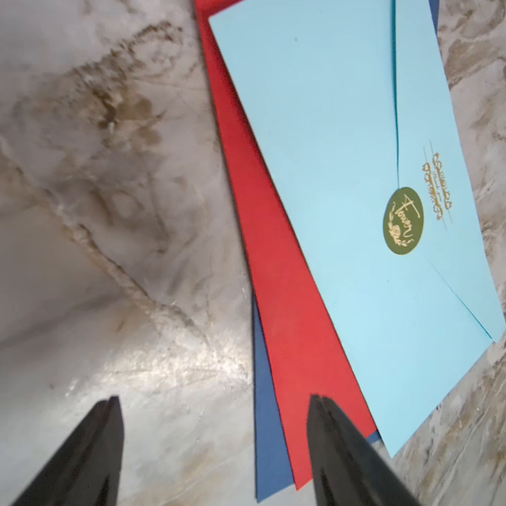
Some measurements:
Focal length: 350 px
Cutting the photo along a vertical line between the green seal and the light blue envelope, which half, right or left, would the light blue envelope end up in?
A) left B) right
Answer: A
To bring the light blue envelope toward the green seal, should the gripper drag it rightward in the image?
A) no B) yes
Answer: B
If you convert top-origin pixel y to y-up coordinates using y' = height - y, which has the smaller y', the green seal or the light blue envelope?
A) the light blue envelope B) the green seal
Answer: B
